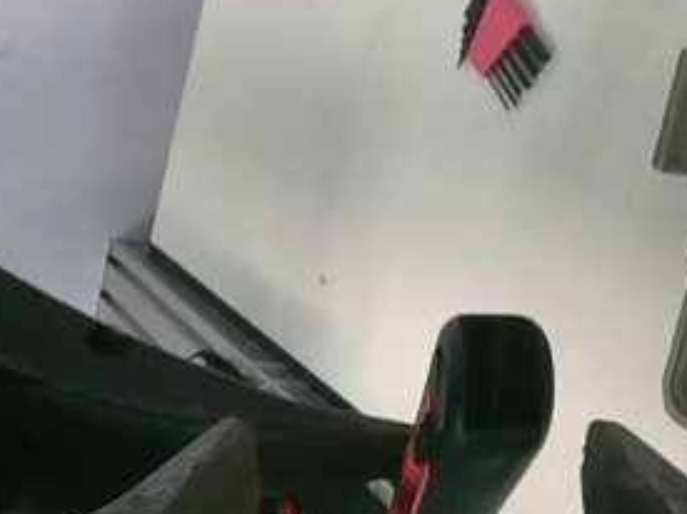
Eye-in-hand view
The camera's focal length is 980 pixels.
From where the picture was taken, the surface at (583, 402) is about 0.382 m away.
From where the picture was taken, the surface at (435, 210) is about 0.472 m away.
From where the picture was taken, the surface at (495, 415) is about 0.152 m away.
